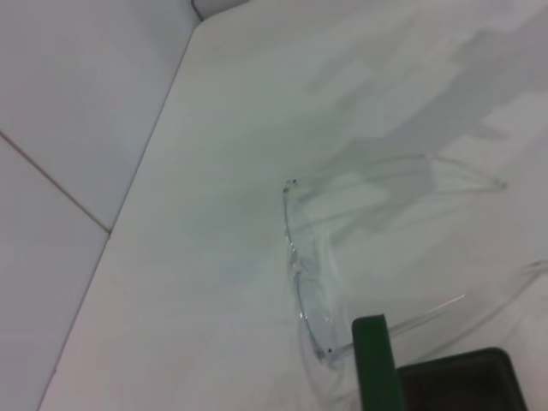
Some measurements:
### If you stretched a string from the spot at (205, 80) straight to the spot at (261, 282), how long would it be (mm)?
331 millimeters.

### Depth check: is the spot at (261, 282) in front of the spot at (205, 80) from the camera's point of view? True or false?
True.

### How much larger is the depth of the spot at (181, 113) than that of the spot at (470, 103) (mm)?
196 millimeters.

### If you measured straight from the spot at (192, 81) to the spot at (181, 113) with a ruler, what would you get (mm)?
59 millimeters.

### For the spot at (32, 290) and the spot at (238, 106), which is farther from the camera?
The spot at (238, 106).

